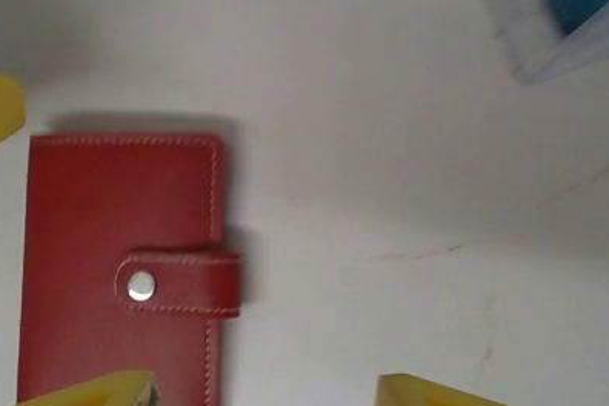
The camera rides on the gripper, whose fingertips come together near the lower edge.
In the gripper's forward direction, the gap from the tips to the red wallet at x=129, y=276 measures 10 cm.
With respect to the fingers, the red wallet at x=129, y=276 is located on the left.
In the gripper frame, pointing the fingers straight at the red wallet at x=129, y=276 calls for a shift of 5 cm to the left and 5 cm down.
